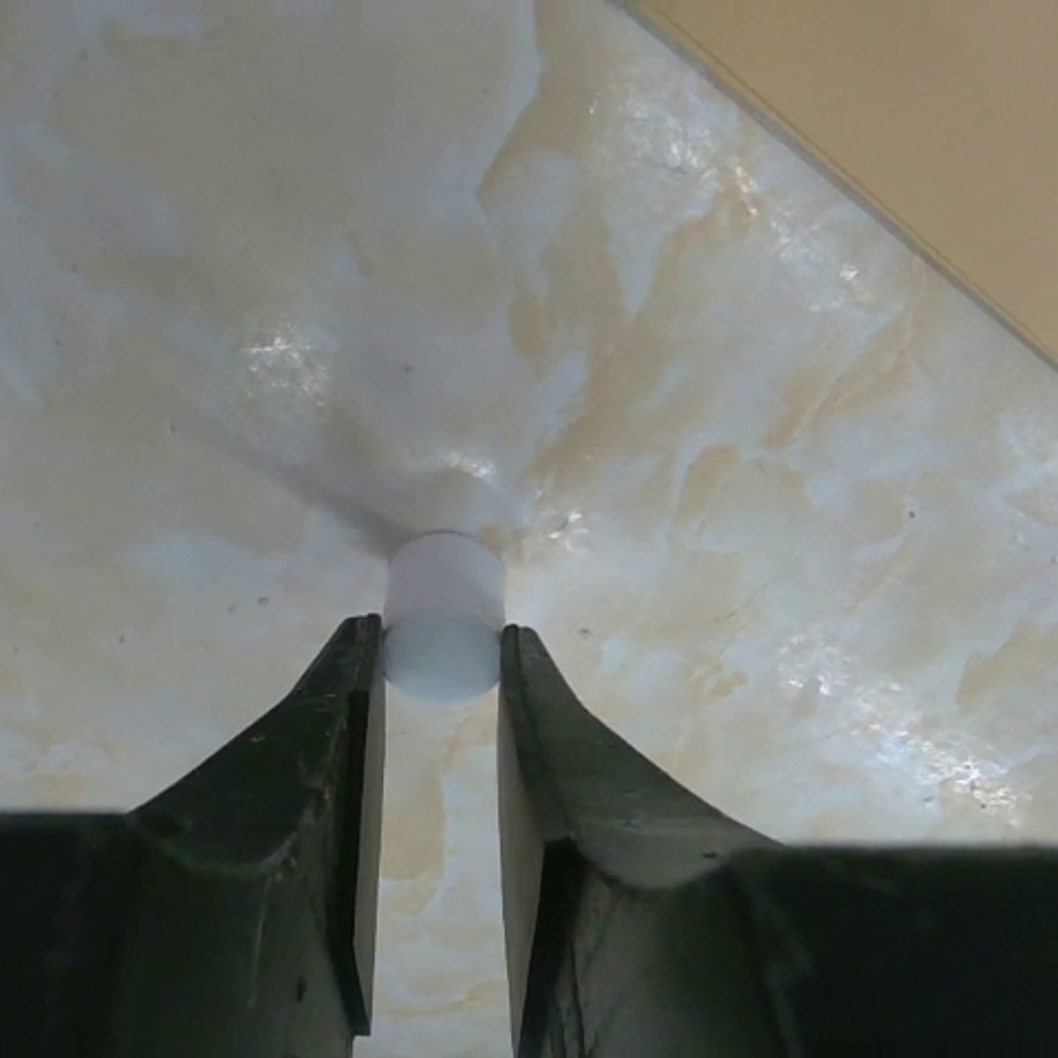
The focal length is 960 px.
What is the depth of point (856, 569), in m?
0.160
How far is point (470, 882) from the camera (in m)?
0.211
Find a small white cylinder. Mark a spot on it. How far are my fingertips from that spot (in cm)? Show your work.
Where the fingertips would meet: at (438, 653), depth ≈ 14.9 cm
Small white cylinder: at (446, 618), depth ≈ 14.2 cm
Forward = object depth − fingertip depth = 14.2 − 14.9 = -0.7 cm
Right of the fingertips ≈ 0.1 cm
Down from the fingertips ≈ -0.6 cm
Total distance = √(forward² + right² + down²) = √((-0.7)² + 0.1² + (-0.6)²) = 0.9 cm
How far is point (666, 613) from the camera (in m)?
0.167
